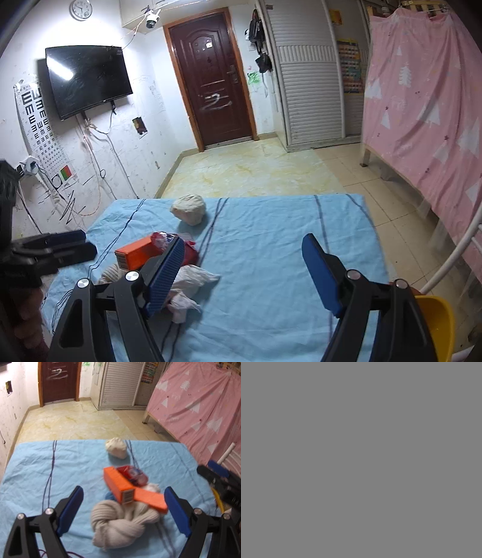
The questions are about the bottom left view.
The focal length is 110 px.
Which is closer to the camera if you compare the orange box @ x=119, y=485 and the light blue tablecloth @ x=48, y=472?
the orange box

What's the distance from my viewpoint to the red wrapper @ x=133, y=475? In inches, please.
~8.1 in

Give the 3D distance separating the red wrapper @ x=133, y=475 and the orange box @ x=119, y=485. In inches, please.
~2.0 in

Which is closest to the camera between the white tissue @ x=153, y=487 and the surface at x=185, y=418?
the white tissue @ x=153, y=487

